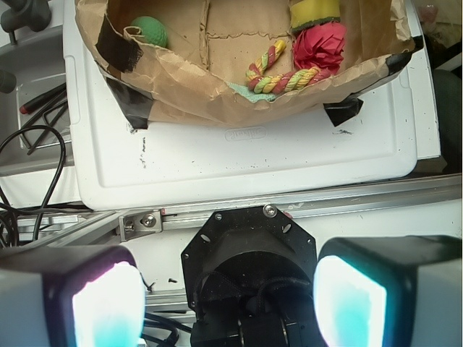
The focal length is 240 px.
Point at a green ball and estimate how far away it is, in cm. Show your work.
Pixel: (153, 30)
Opposite edges: (139, 17), (166, 44)
Size in the image = √((166 − 139)² + (44 − 17)²) = 38 px
Actual size ≈ 3.9 cm
Distance from the camera = focal length × actual size / size in the image = 240 × 3.9 / 38 = 24.6 cm
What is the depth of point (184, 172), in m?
0.295
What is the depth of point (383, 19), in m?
0.200
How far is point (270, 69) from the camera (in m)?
0.283
